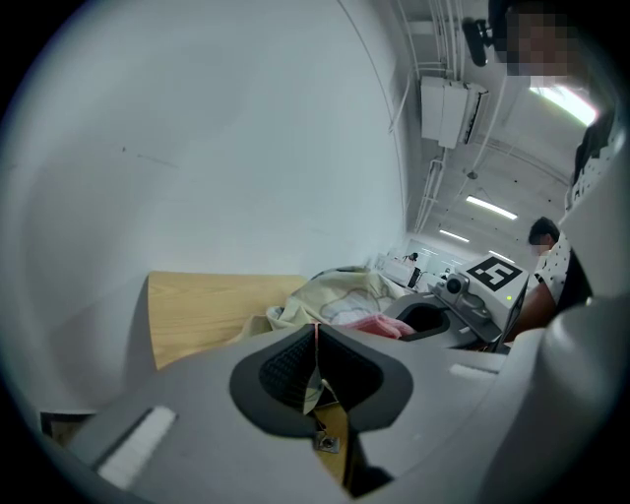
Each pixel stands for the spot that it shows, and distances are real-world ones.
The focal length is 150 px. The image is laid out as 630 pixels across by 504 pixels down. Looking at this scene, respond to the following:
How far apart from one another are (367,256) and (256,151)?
5.188 ft

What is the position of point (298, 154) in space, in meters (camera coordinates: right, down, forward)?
(-0.053, -0.346, 0.471)

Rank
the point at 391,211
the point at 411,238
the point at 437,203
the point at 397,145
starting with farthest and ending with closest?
the point at 411,238 > the point at 437,203 > the point at 391,211 > the point at 397,145

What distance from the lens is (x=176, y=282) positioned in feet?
0.905

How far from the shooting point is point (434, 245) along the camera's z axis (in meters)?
4.239

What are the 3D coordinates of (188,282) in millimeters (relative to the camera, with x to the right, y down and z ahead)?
(-310, 77, 300)

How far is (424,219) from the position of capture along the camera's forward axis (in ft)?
12.351

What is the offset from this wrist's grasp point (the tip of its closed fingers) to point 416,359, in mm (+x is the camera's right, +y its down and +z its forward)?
(38, -4, -60)

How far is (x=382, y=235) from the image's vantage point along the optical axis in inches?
76.73

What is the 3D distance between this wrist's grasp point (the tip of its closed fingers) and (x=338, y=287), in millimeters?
149

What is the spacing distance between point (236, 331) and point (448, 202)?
185.88 inches

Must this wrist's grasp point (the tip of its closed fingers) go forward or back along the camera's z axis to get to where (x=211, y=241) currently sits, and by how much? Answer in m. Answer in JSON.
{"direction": "forward", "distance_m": 0.253}

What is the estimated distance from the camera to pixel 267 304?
375mm

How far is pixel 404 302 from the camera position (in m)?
0.158

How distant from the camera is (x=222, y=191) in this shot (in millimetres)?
340

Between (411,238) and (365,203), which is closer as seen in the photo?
(365,203)

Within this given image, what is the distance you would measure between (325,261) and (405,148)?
6.337ft

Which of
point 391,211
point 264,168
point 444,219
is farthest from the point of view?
point 444,219

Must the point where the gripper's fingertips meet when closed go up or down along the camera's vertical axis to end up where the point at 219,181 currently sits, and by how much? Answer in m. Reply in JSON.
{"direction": "up", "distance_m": 0.231}

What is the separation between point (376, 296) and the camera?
0.235 meters

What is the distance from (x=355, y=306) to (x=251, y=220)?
38.6 centimetres

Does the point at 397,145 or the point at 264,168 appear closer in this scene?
the point at 264,168

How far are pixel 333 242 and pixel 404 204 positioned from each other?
260.9cm

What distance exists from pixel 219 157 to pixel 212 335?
0.394 m

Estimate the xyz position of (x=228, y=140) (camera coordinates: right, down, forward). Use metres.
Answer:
(-0.214, -0.281, 0.293)

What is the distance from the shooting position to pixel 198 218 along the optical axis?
31.5cm
